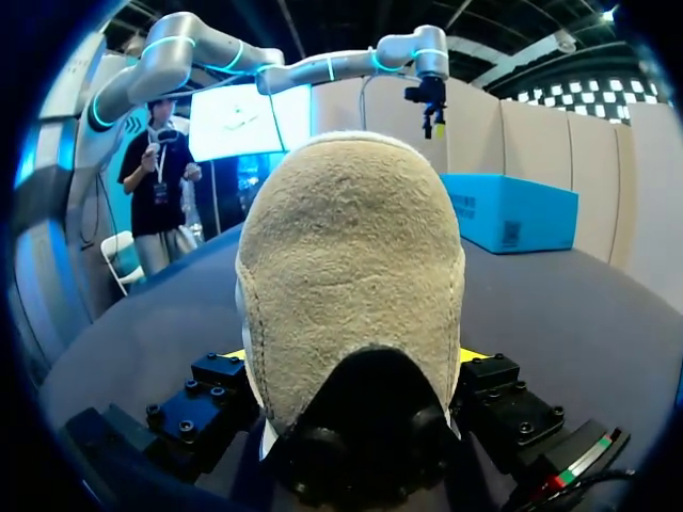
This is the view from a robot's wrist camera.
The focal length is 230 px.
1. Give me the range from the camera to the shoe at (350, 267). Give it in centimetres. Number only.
6.3
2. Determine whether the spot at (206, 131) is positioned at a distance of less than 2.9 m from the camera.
yes
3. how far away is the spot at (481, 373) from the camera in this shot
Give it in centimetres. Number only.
6.7
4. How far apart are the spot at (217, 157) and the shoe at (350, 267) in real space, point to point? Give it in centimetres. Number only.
188.8
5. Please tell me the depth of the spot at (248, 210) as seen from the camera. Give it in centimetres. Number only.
198.3
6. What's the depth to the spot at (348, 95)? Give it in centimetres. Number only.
154.6
